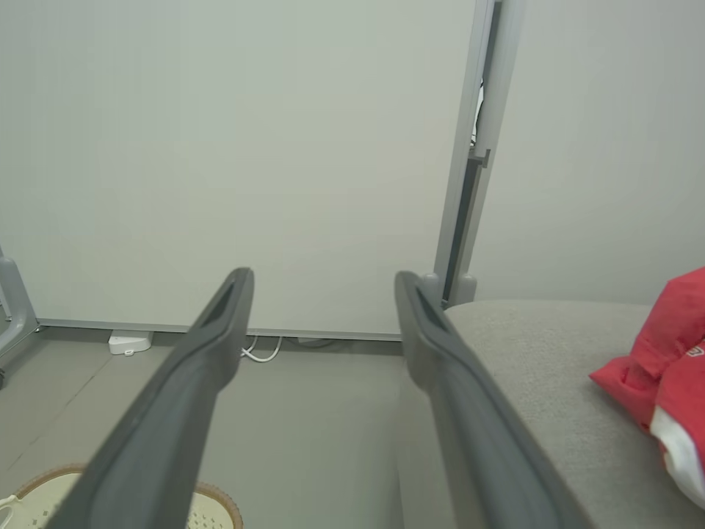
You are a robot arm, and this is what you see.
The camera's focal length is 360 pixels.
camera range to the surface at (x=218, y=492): 16.4 inches
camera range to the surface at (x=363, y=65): 24.0 inches
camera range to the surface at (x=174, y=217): 28.2 inches
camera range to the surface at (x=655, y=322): 11.3 inches
